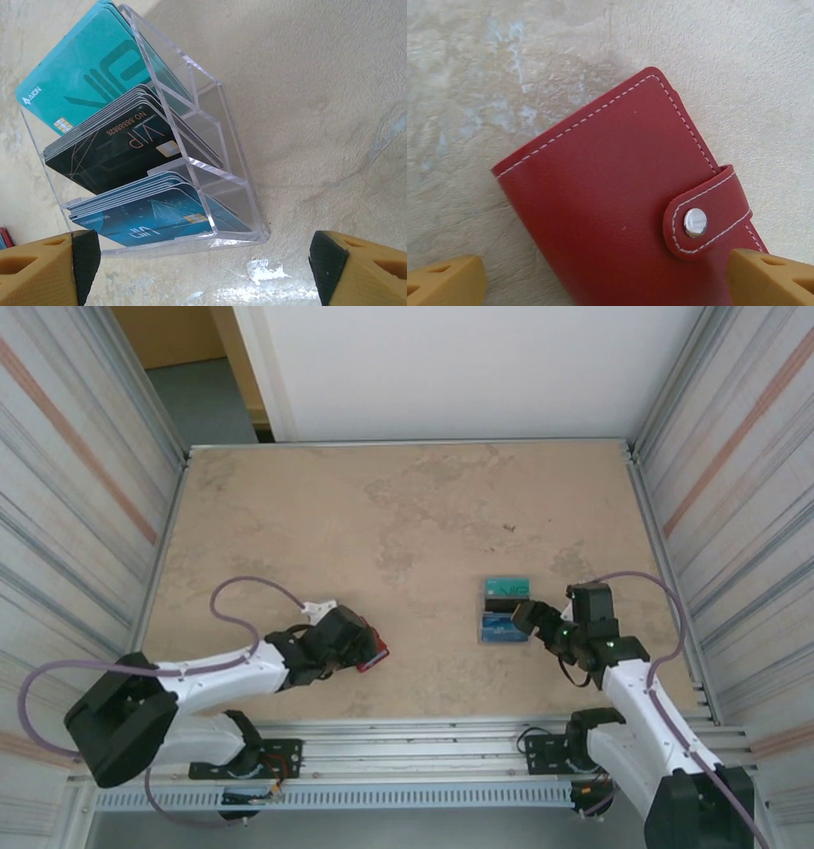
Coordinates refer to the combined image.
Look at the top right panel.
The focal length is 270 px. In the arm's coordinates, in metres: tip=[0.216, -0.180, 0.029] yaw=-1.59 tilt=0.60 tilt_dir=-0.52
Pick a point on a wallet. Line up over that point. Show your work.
Wallet: at (609, 209)
Spot straight below the gripper: (602, 263)
Error right in the picture ≈ 0.000 m
Error up in the picture ≈ 0.020 m
Picture right, in the arm's axes = (cos(yaw), sin(yaw)) = (cos(-1.59), sin(-1.59)) = (-0.019, -1.000)
Picture up, in the arm's axes = (-sin(yaw), cos(yaw)) = (1.000, -0.019)
Move = error right * picture right + error up * picture up = 0.000 * (-0.019, -1.000) + 0.020 * (1.000, -0.019) = (0.020, 0.000) m
Target = tip + move = (0.216, -0.180) + (0.020, 0.000) = (0.236, -0.180) m
Distance to move = sqrt(0.020^2 + 0.000^2) = 0.02000 m
Lined up already (within 0.02 m)? 0.02000 >= 0.02, so no
